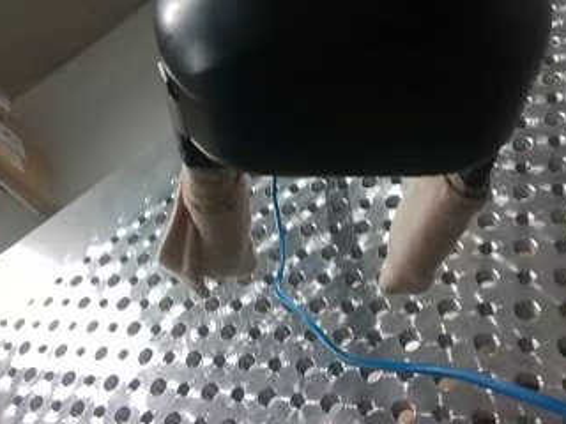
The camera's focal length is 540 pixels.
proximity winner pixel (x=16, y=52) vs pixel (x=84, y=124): pixel (x=84, y=124)
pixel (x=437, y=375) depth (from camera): 0.20 meters
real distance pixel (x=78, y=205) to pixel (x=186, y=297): 0.13 meters
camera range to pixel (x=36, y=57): 2.27 meters
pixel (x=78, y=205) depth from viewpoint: 0.36 meters
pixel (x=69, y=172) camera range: 1.72 meters
